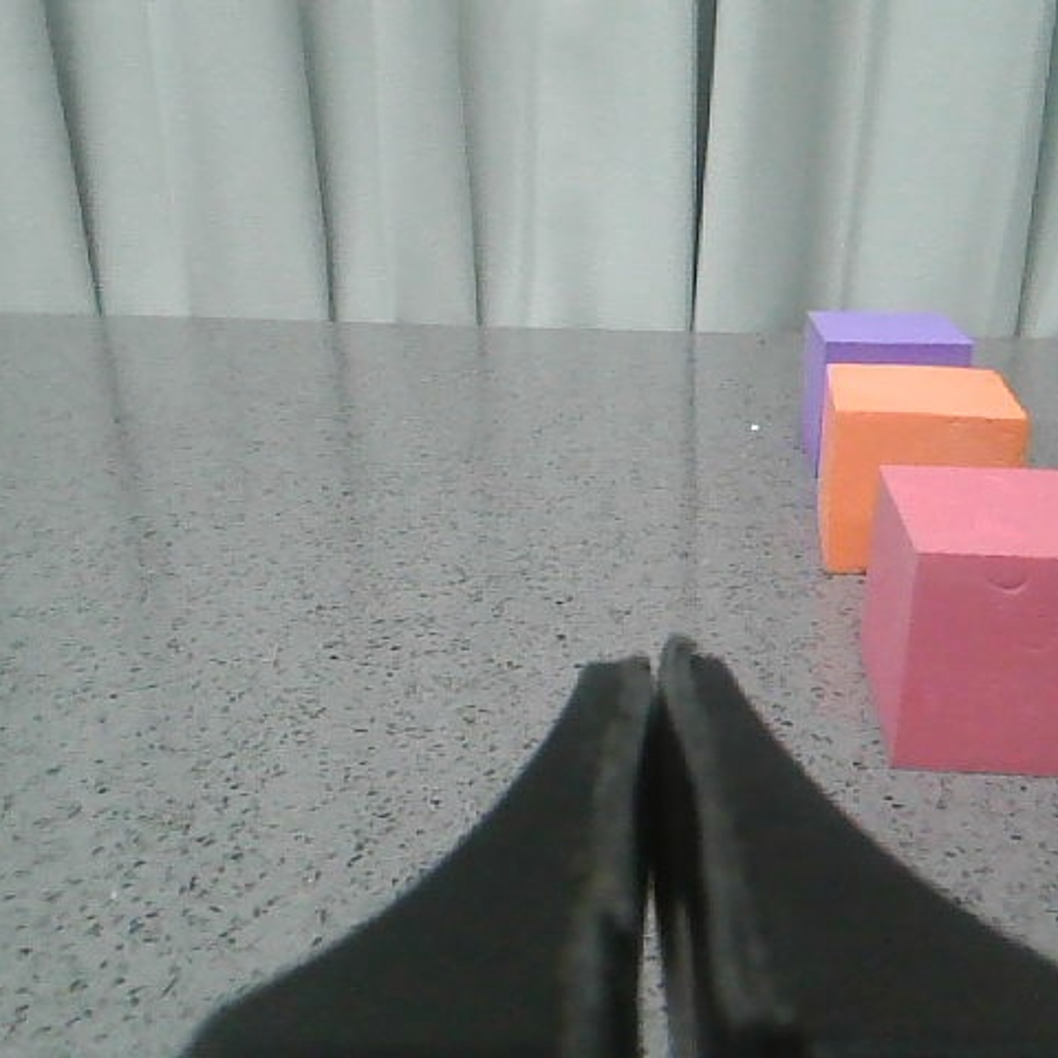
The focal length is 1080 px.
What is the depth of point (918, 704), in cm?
26.7
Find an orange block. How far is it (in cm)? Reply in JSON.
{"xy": [893, 413], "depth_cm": 36.0}
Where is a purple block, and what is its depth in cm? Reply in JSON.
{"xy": [838, 336], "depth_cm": 46.3}
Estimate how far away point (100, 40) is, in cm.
67.4
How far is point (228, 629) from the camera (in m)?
0.343
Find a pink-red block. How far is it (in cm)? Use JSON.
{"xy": [1019, 589], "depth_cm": 25.6}
